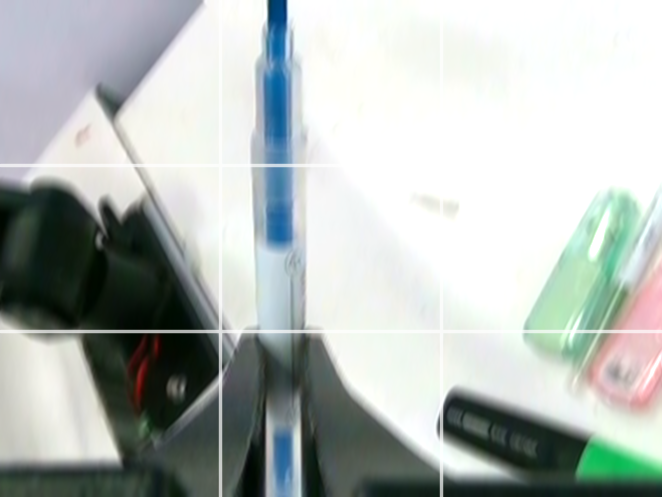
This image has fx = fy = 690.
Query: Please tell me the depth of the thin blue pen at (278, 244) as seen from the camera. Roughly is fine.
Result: 13 cm
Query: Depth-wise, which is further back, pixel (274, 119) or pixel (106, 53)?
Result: pixel (106, 53)
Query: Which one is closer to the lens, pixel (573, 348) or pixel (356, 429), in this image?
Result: pixel (356, 429)
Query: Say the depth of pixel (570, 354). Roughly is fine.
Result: 32 cm
